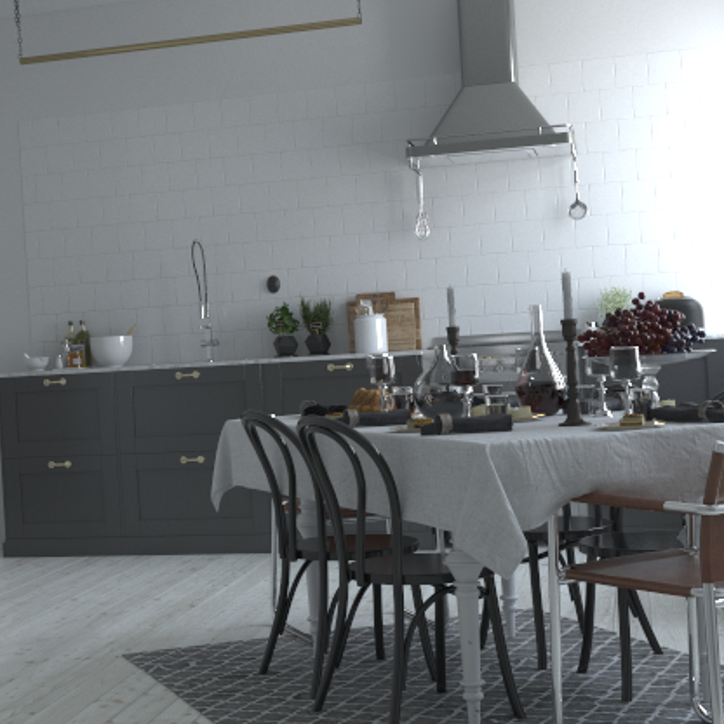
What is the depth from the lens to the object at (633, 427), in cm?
408.5
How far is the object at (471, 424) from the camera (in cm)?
427.4
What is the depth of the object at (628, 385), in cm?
422.2
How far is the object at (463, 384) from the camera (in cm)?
449.8
